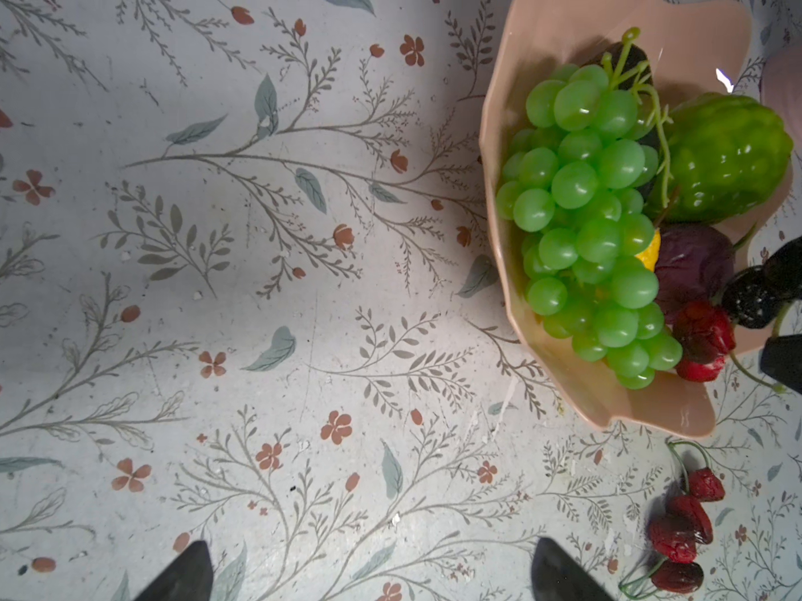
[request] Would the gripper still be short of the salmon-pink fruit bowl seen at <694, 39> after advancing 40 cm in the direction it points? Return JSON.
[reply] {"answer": false}
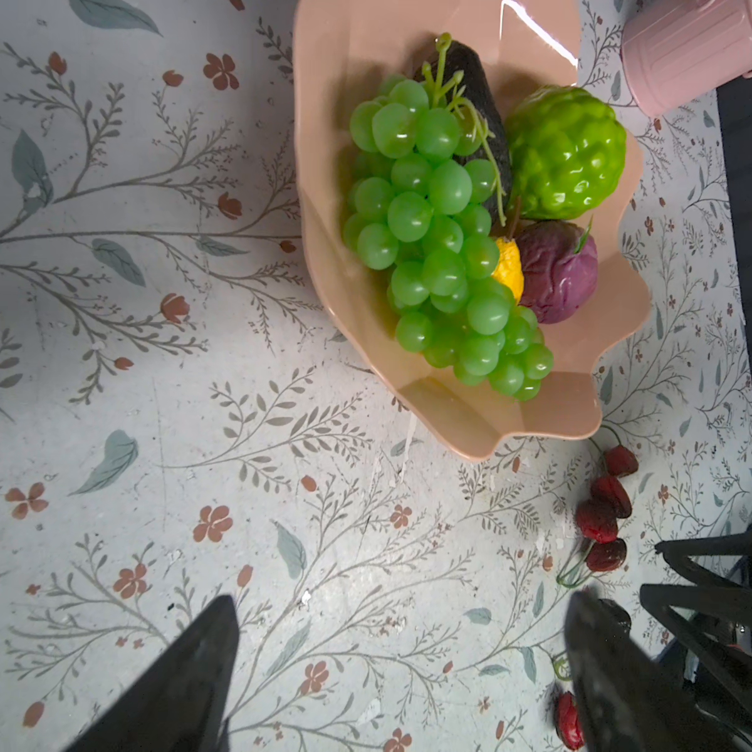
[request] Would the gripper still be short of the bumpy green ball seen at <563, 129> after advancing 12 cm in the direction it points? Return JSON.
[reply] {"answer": true}
